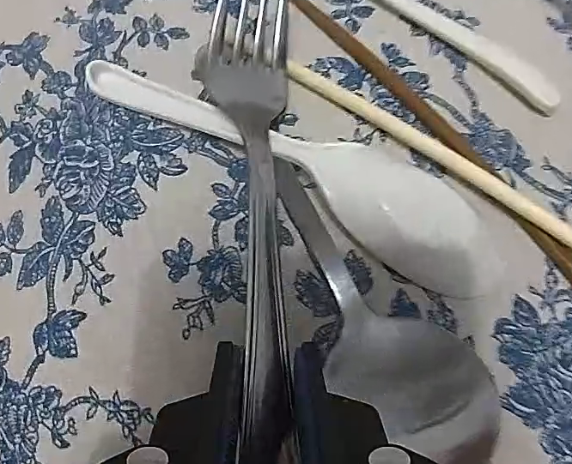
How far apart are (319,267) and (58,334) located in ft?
0.257

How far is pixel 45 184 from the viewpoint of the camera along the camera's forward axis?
0.165m

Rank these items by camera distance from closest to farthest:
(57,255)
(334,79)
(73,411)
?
(73,411) < (57,255) < (334,79)

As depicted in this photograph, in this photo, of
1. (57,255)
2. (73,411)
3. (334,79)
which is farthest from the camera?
(334,79)

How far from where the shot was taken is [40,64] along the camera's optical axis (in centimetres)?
19.0

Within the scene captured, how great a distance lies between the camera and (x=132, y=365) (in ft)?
0.452

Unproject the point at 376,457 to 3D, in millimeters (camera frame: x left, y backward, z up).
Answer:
(-15, -80, -37)

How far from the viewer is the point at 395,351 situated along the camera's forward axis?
133mm

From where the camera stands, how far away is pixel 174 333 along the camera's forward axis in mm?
142

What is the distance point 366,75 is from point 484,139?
4.7 centimetres

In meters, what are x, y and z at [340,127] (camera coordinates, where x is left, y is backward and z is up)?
(-0.018, -0.169, 0.034)

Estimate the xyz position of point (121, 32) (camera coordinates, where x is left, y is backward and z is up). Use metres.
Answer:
(0.066, -0.195, 0.081)

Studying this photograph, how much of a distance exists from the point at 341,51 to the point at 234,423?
0.457 feet

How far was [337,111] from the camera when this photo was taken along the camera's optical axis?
172mm

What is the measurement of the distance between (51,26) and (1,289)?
0.119 meters

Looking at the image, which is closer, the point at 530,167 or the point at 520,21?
the point at 530,167

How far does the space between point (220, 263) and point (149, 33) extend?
103 millimetres

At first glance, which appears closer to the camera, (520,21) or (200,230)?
(200,230)

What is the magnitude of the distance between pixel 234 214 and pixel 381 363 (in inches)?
2.41

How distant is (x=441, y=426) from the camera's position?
4.83 inches

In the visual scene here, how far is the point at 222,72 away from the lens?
0.579 feet

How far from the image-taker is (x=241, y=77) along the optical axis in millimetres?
175

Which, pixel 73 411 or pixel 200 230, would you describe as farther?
pixel 200 230
